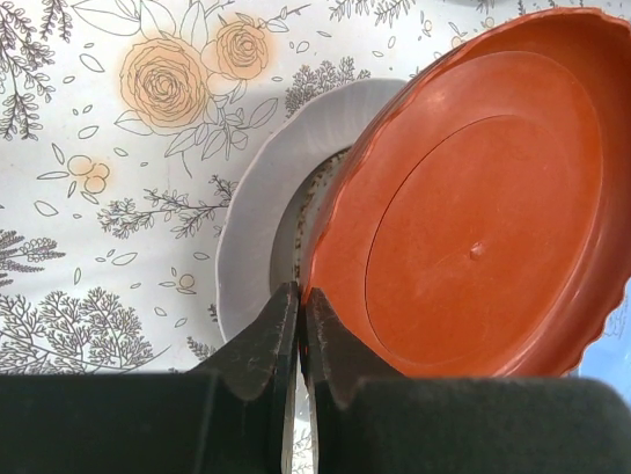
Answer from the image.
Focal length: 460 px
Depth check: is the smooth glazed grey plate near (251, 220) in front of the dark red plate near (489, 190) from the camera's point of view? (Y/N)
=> N
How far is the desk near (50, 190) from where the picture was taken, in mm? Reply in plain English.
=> The camera's distance to the desk near (50, 190) comes out to 184 millimetres.
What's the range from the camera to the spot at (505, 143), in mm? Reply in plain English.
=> The camera is separated from the spot at (505, 143) by 165 millimetres.
